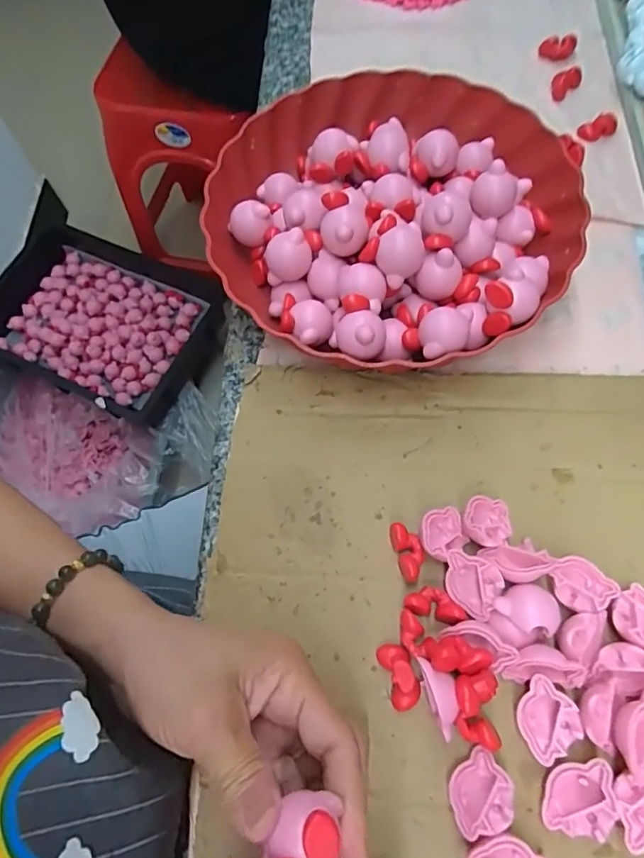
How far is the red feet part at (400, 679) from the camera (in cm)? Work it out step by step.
Edge pixels: (388, 643), (410, 709)
True size ≈ 3.6 cm
Size in pixels = √((410 - 388)² + (709 - 643)²) = 70 px
Focal length ≈ 510 px
Distance from the camera = focal length · true size / size in pixels = 510 · 3.6 / 70 = 26.2 cm
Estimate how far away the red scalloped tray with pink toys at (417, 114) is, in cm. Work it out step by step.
Edge pixels: (200, 220), (590, 220)
True size ≈ 26.7 cm
Size in pixels = 590 - 200 = 390 px
Distance from the camera = focal length · true size / size in pixels = 510 · 26.7 / 390 = 34.9 cm
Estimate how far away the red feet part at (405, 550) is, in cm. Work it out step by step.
Edge pixels: (396, 522), (415, 583)
True size ≈ 3.6 cm
Size in pixels = √((415 - 396)² + (583 - 522)²) = 64 px
Distance from the camera = focal length · true size / size in pixels = 510 · 3.6 / 64 = 28.7 cm
